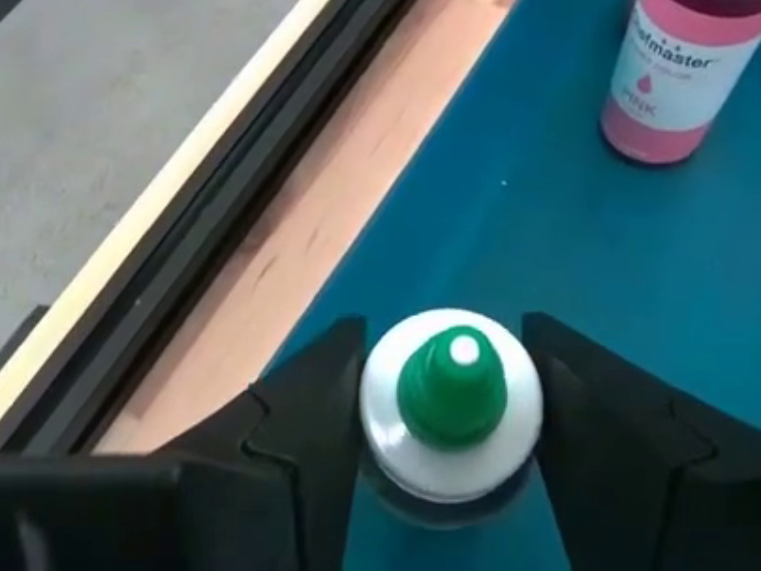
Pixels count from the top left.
**If you cut the photo vertically between the red bottles seen at x=699, y=27 and the white cap seen at x=393, y=436, would the white cap seen at x=393, y=436 be on the left-hand piece?**
yes

**If the white cap seen at x=393, y=436 were pushed directly away from the red bottles seen at x=699, y=27, would it move to the right or left in the image?**
left

**Pulling a blind down over this picture from the top, which disappears first: the red bottles seen at x=699, y=27 or the white cap seen at x=393, y=436?**
the red bottles

